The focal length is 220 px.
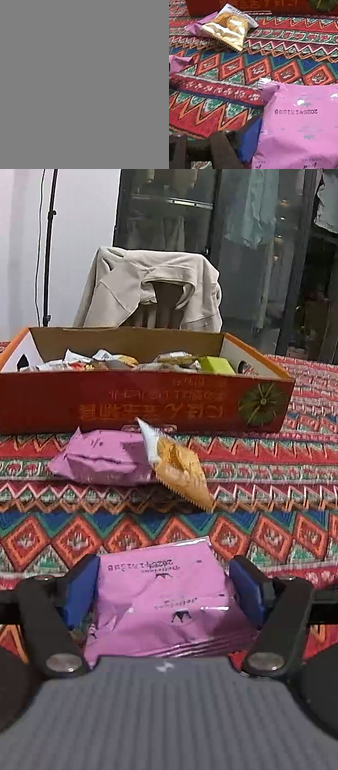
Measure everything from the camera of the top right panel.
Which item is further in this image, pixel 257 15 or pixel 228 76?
pixel 257 15

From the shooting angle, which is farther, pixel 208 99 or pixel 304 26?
pixel 304 26

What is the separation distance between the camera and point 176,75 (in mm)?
280

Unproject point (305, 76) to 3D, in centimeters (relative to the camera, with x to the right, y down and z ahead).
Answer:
(5.5, -0.8, 22.7)

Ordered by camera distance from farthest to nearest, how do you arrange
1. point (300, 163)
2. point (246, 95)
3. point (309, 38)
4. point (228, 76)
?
point (309, 38) → point (228, 76) → point (246, 95) → point (300, 163)

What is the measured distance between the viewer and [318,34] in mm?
292

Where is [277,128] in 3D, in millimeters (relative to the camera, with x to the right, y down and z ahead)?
(13, 26, 129)

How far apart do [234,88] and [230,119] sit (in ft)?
0.149

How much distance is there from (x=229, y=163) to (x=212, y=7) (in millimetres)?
393

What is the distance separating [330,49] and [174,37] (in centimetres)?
27.6

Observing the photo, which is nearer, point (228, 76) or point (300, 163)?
point (300, 163)

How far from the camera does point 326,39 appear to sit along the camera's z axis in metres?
0.280

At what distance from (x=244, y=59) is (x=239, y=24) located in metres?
0.057

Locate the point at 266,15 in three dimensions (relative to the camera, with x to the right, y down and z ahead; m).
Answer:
(0.021, -0.123, 0.380)

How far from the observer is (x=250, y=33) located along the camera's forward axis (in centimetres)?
33.4

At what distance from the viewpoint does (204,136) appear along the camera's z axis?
19.0 cm

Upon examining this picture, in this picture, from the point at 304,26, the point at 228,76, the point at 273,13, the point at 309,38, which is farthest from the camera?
the point at 273,13

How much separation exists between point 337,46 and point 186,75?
0.195 m

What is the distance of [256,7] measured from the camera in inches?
14.97

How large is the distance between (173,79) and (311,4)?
0.796 ft

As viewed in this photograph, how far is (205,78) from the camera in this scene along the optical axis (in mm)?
261

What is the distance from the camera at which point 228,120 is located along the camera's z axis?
0.199 m

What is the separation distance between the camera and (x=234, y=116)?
20.2 cm
